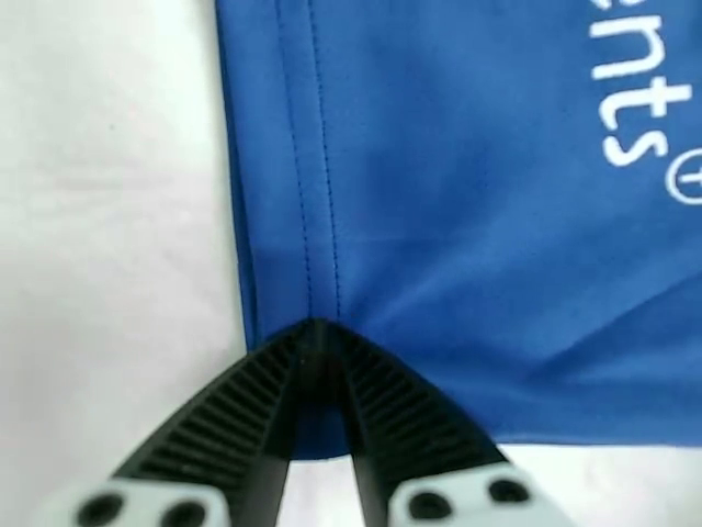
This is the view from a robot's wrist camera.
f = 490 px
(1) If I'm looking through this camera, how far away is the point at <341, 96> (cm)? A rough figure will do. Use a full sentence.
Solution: The estimated depth of the point at <341, 96> from the camera is 12 centimeters.
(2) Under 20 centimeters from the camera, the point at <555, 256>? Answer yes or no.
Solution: yes
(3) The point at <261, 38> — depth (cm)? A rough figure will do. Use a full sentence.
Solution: The distance between the lens and the point at <261, 38> is 11 centimeters.
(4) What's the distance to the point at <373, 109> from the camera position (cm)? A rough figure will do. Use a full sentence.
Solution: The point at <373, 109> has a depth from the camera of 12 centimeters.
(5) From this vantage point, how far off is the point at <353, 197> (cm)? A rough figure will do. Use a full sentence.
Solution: The distance from the camera to the point at <353, 197> is 12 centimeters.
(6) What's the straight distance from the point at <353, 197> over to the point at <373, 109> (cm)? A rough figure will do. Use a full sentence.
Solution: The distance separating the point at <353, 197> and the point at <373, 109> is roughly 2 centimeters.
